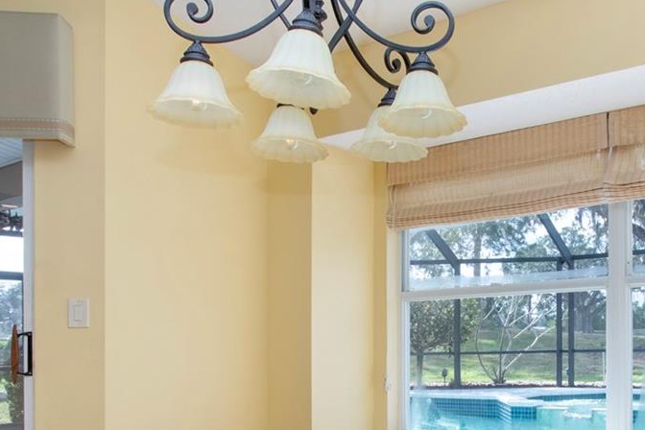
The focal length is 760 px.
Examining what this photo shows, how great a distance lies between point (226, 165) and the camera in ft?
14.0

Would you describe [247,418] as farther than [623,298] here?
Yes

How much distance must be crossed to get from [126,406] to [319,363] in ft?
3.37

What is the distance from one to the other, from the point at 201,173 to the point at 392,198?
3.64 feet

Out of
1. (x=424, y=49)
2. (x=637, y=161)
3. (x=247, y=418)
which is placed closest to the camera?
(x=424, y=49)

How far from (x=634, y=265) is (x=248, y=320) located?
211cm

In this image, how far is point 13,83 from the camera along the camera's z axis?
360 centimetres

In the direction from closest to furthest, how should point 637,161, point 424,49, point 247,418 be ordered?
point 424,49
point 637,161
point 247,418

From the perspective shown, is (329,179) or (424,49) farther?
(329,179)

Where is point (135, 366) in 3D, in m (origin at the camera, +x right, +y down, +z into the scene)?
(-0.88, 0.73, 3.75)

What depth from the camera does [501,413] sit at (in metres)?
4.01

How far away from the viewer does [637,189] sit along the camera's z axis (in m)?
3.47

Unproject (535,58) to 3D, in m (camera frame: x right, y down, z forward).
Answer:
(0.95, -0.69, 3.38)

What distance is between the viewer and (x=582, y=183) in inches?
145

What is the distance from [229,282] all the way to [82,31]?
1398 mm

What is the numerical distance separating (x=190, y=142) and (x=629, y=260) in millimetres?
2304

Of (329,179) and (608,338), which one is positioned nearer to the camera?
(608,338)

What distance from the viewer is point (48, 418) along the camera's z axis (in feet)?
11.7

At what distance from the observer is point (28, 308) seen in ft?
12.1

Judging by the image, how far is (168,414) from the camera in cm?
385

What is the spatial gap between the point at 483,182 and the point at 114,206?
1873mm

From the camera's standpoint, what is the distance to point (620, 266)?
3598mm

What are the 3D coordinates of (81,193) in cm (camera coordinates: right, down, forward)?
(-108, -8, 373)
